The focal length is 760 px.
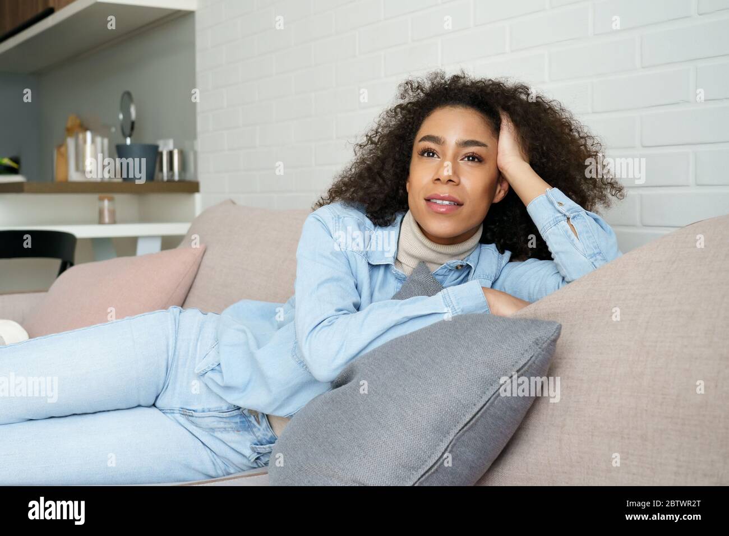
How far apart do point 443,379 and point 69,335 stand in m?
0.86

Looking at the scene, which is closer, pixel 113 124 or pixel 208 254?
pixel 208 254

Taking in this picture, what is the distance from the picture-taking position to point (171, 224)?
11.7 ft

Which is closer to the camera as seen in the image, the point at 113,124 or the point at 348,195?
the point at 348,195

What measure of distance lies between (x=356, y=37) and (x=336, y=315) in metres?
1.71

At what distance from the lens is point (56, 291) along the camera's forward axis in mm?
2312

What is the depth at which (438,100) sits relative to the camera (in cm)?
166

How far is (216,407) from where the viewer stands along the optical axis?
4.90 feet

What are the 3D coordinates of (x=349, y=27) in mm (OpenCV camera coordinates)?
(-55, -888, 2811)

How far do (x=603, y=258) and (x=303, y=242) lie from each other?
1.89 feet

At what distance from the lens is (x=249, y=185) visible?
3.38 metres

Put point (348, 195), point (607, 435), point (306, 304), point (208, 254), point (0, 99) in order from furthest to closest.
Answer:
point (0, 99)
point (208, 254)
point (348, 195)
point (306, 304)
point (607, 435)

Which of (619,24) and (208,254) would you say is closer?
(619,24)

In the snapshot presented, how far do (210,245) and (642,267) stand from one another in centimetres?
156

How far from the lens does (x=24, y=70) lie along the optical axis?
5.76 m

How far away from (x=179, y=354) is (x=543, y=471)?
31.8 inches

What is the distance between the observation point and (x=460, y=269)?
5.17ft

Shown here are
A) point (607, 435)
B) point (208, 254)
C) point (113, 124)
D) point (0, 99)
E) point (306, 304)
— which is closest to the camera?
point (607, 435)

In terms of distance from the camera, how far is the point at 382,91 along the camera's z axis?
2.67m

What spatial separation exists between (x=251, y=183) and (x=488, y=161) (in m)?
1.97

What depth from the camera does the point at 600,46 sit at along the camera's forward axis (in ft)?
6.34

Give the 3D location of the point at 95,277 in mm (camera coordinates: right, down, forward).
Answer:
(-806, 29, 2275)

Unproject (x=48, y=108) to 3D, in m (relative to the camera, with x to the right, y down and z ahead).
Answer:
(-2.40, -1.21, 5.78)
